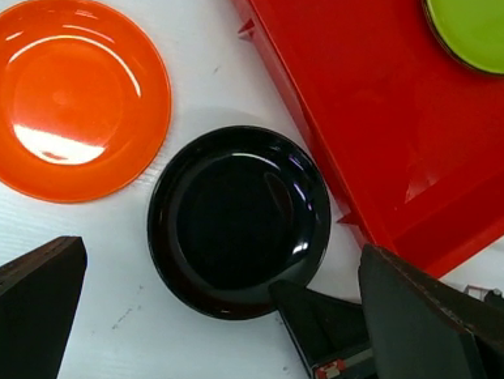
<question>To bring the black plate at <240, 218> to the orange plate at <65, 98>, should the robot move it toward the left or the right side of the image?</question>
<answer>Left</answer>
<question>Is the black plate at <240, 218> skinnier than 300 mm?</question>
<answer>Yes</answer>
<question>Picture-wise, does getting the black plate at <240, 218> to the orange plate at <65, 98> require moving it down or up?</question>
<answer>Up</answer>
